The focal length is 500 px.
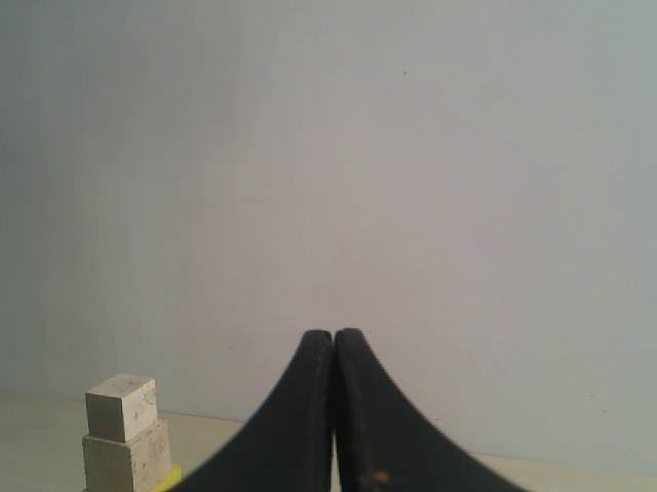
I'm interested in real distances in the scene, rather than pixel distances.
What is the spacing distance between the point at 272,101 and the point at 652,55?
49.9 cm

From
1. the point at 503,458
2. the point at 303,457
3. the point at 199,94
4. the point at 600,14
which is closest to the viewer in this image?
the point at 303,457

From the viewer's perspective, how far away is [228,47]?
30.77 inches

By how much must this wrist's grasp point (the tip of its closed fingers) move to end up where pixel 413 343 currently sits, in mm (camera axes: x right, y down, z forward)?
(126, 140, 632)

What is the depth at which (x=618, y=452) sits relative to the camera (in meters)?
0.69

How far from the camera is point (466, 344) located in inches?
28.72

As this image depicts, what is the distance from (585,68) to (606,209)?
7.09 inches

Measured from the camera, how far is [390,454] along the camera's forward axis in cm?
6.9

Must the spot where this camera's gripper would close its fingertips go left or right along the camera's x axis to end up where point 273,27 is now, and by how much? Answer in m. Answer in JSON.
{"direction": "left", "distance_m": 0.081}

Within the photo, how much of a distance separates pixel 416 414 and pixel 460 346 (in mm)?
690

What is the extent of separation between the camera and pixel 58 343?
982mm

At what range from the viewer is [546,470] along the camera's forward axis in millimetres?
682

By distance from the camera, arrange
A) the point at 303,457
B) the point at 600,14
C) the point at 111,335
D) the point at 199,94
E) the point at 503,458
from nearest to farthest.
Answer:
the point at 303,457
the point at 600,14
the point at 503,458
the point at 199,94
the point at 111,335

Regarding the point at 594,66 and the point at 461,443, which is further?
the point at 461,443

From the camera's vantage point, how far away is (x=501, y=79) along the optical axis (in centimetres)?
66.9

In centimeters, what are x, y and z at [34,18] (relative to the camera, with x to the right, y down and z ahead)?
(-50.9, -36.2, 88.7)

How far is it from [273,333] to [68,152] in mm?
490

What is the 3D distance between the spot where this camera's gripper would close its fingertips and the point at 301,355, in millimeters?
23

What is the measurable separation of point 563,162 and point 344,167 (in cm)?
29.4

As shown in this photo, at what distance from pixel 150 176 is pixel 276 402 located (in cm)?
83.6

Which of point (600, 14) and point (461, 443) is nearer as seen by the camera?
point (600, 14)

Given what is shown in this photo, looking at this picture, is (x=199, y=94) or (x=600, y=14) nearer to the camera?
(x=600, y=14)

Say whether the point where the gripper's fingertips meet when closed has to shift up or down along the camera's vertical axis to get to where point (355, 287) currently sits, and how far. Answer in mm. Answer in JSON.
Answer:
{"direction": "down", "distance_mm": 59}

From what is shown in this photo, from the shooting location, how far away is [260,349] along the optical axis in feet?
2.75

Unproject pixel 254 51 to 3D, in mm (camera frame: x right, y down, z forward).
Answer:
(-111, -266, 769)

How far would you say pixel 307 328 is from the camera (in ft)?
2.65

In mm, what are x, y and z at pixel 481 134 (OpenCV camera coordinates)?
(209, -125, 686)
